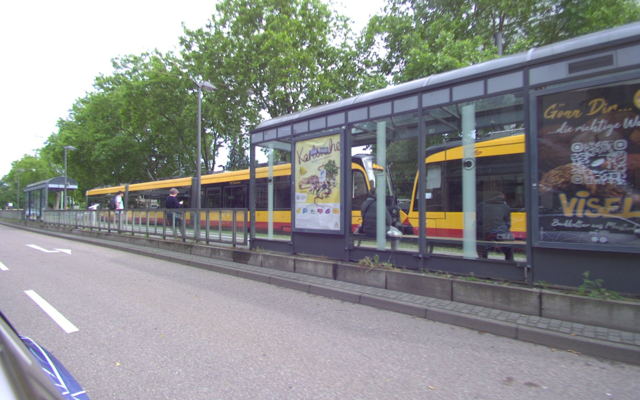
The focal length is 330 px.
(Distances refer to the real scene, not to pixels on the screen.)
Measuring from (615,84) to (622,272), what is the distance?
1949mm

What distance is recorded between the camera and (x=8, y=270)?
26.6 ft

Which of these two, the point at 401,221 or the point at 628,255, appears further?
the point at 401,221

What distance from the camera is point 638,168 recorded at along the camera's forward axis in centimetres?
356

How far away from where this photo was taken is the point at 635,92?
353 cm

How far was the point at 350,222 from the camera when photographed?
232 inches

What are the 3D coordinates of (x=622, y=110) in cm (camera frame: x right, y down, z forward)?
(324, -93, 361)

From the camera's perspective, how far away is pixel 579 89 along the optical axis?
3.90 meters

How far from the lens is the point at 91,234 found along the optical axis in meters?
14.6

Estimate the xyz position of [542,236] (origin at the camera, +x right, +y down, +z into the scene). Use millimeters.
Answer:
(2610, 418, 3936)

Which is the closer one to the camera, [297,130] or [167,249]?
[297,130]

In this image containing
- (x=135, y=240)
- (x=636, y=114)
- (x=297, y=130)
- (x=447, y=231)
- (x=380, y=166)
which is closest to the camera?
(x=636, y=114)

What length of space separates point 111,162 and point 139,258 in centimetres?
3217

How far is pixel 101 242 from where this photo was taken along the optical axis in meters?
13.4

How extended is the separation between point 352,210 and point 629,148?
3629 mm

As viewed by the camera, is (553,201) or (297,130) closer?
(553,201)

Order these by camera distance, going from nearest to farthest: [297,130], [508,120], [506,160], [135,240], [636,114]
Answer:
[636,114]
[508,120]
[297,130]
[506,160]
[135,240]

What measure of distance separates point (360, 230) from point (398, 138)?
244cm

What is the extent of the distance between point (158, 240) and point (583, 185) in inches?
435

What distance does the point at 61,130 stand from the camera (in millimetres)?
49994

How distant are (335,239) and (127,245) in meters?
9.26

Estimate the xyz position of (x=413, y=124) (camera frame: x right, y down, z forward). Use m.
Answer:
(1.94, -1.52, 6.92)

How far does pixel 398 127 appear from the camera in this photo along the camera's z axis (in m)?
7.26
